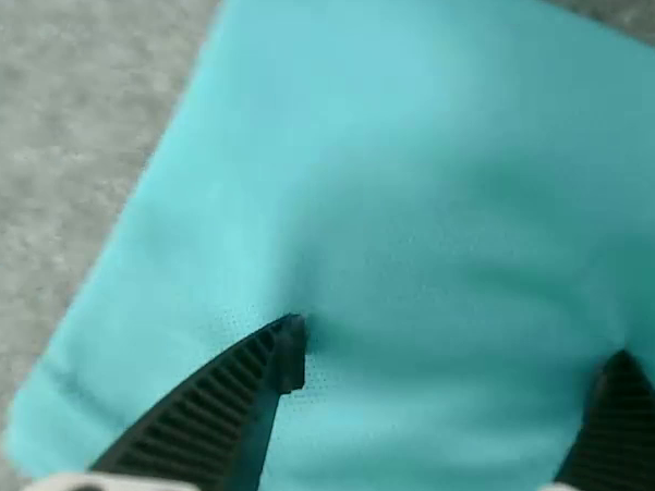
(1) The spot at pixel (122, 152): how much farther than the spot at pixel (302, 102)? Answer in cm. A rough figure will do. Number only.
Solution: 2
(2) need distance the spot at pixel (56, 457) to the spot at pixel (428, 427)
Answer in cm. A rough figure will do. Number only.
Solution: 11
(3) Distance from the spot at pixel (391, 253) to the spot at pixel (302, 102)? Answer in cm. A rough figure will do. Number only.
Solution: 5
